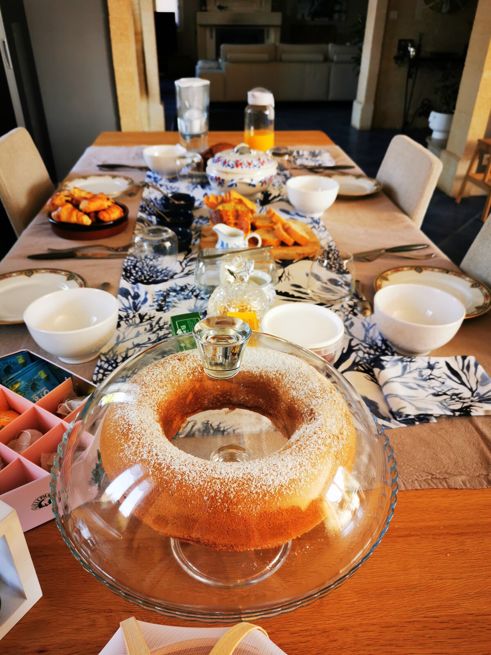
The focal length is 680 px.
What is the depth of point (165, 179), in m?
1.83
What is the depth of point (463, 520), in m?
0.83
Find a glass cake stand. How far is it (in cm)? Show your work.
Position in the image: (229, 445)
Endpoints: (51, 484), (394, 506)
Size in pixels = √((394 - 51)² + (506 - 484)²) = 344 px
Actual size ≈ 35.8 cm
Distance from the camera = focal length × actual size / size in pixels = 680 × 35.8 / 344 = 70.8 cm
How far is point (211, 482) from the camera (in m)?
0.66
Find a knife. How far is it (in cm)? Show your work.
Position in the image: (78, 255)
Endpoints: (28, 255), (127, 254)
Size in pixels = √((127 - 28)² + (255 - 254)²) = 99 px
Actual size ≈ 19.6 cm
Distance from the camera = focal length × actual size / size in pixels = 680 × 19.6 / 99 = 134.6 cm
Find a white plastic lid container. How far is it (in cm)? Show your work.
Position in the image: (307, 327)
Endpoints: (266, 312), (342, 340)
Size in pixels = √((342 - 266)² + (340 - 312)²) = 81 px
Actual size ≈ 12.0 cm
Distance from the camera = focal length × actual size / size in pixels = 680 × 12.0 / 81 = 100.7 cm
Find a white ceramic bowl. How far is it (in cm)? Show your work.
Position in the image: (73, 323)
Endpoints: (28, 327), (117, 318)
Size in pixels = √((117 - 28)² + (327 - 318)²) = 89 px
Actual size ≈ 14.2 cm
Distance from the camera = focal length × actual size / size in pixels = 680 × 14.2 / 89 = 108.5 cm
